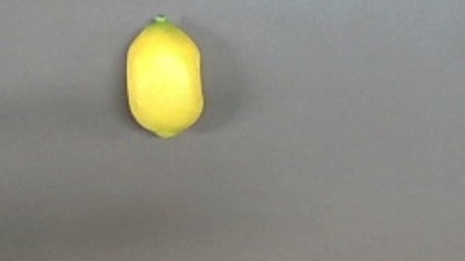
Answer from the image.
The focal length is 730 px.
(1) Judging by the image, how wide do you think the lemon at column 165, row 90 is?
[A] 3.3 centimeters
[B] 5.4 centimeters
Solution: B
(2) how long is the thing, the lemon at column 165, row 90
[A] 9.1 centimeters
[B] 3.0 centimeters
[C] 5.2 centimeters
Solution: A
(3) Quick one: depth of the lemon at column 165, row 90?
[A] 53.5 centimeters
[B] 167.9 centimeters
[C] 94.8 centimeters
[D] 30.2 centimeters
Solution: A
